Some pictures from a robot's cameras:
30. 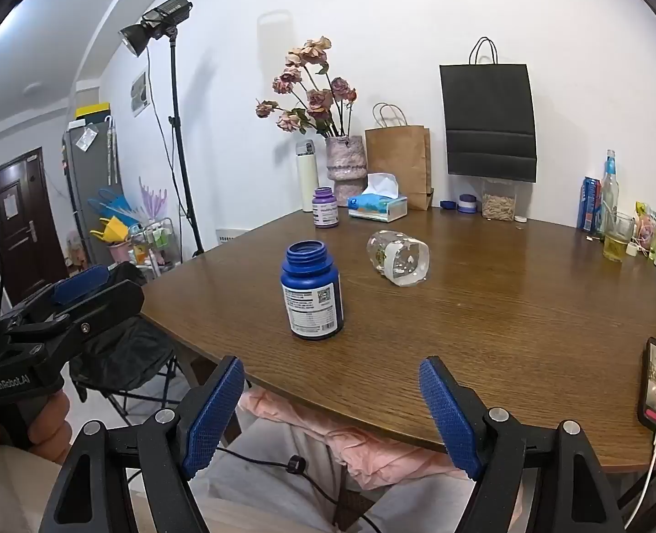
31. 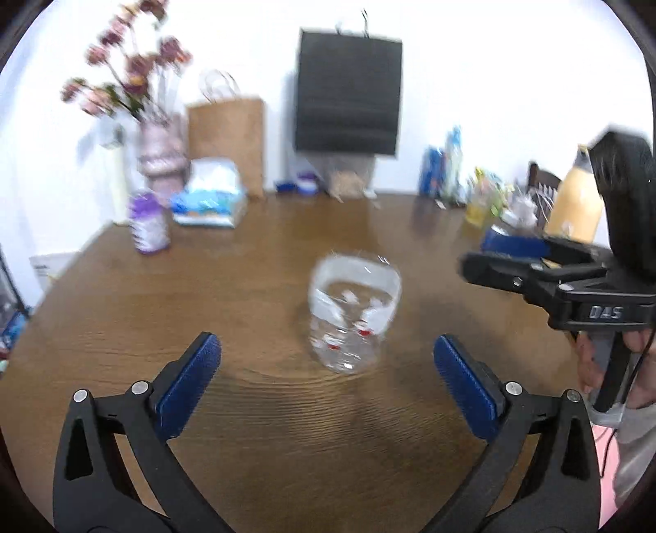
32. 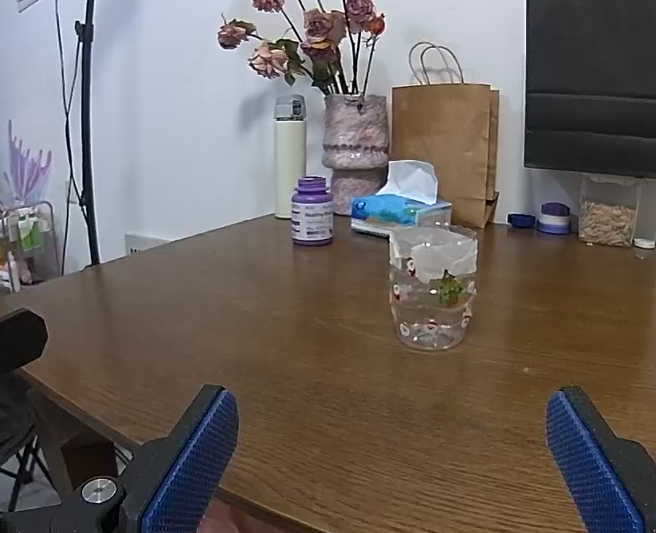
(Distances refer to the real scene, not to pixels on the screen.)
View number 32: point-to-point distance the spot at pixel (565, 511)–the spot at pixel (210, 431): 195 mm
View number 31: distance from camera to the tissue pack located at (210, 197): 441 mm
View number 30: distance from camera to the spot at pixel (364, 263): 486 mm
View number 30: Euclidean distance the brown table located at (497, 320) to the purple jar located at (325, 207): 496 mm
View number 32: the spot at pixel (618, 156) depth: 648 mm
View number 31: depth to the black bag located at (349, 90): 480 mm
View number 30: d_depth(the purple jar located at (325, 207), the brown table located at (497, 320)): 395 mm
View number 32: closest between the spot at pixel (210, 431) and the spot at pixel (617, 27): the spot at pixel (210, 431)
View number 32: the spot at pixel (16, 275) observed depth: 1702 mm
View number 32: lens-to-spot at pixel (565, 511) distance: 202 mm
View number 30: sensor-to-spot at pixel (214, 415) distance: 75 mm
